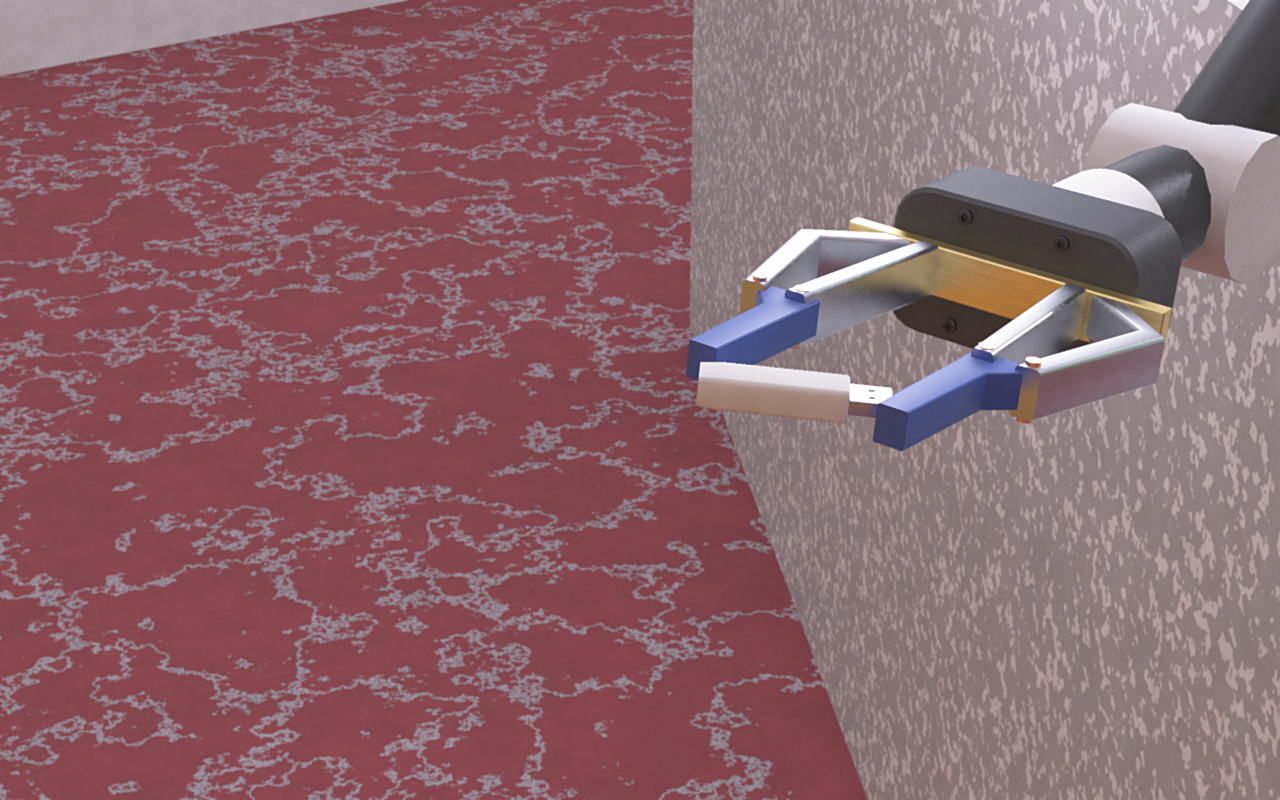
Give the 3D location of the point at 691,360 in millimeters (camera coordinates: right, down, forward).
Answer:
(15, -11, 628)

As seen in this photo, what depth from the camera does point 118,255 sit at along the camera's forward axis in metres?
3.13

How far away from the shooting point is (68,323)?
2908 mm

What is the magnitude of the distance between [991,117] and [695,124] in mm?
1335

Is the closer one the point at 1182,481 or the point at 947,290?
the point at 947,290

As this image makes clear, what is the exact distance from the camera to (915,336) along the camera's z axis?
5.503 feet

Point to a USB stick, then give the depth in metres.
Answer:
(785, 392), 0.603 metres

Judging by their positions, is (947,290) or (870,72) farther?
(870,72)

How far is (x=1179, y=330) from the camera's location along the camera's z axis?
112.2 cm

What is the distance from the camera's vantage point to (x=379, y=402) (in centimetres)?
268.5

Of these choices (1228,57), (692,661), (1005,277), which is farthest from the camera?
(692,661)

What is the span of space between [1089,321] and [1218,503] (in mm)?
425

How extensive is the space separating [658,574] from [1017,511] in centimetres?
90.8

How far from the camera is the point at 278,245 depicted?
10.398 ft

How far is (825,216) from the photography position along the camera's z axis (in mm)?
1990

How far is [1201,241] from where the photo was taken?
0.79m

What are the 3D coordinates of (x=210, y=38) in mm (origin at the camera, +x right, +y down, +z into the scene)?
(-806, -678, 4158)

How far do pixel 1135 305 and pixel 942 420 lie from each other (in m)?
0.10
